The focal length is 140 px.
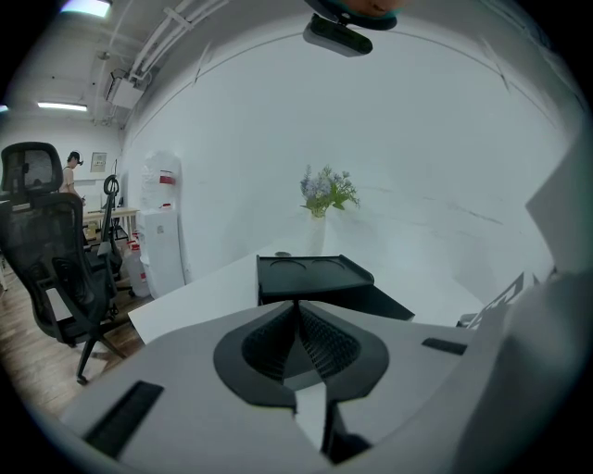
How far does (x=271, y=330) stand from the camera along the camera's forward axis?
76 millimetres

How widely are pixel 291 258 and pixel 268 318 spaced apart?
26.3 centimetres

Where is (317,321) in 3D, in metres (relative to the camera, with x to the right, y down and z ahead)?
(0.013, 0.056, 0.081)

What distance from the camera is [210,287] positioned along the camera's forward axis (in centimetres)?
29.2

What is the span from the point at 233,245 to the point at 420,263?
0.94 m

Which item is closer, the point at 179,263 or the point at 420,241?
the point at 420,241

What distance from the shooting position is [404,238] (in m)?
0.48

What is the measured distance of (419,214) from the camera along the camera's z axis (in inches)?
17.38

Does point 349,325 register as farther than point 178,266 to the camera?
No

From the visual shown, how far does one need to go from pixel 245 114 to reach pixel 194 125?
1.825 feet

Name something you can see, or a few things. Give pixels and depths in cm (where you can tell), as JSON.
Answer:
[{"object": "black office chair", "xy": [46, 249]}, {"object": "box", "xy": [315, 277], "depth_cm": 27.1}]

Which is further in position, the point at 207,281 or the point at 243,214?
the point at 243,214

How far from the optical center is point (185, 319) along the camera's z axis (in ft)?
0.62

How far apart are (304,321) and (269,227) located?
0.60 metres

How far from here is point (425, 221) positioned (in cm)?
43.5

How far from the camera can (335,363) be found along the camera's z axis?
6.3 centimetres

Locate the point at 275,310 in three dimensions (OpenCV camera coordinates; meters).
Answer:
(-0.015, 0.054, 0.092)

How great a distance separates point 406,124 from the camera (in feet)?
1.28
